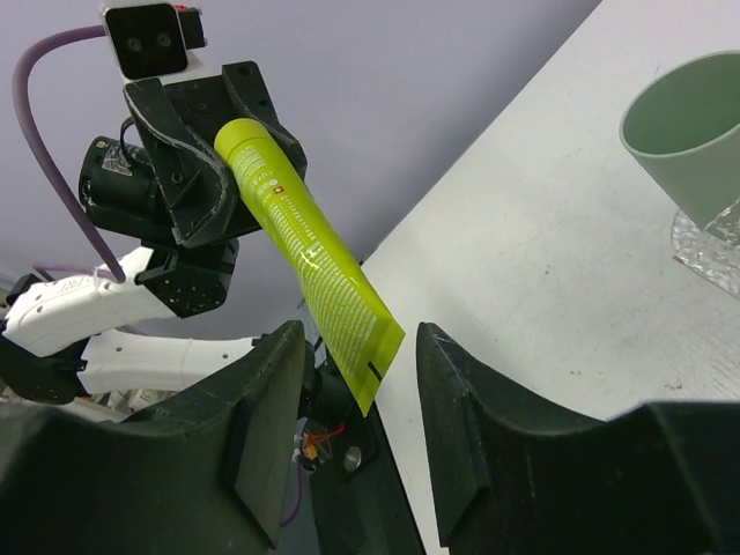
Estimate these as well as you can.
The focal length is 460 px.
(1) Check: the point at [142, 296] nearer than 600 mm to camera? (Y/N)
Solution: Y
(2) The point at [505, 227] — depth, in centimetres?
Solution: 56.8 cm
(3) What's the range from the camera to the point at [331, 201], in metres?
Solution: 0.785 m
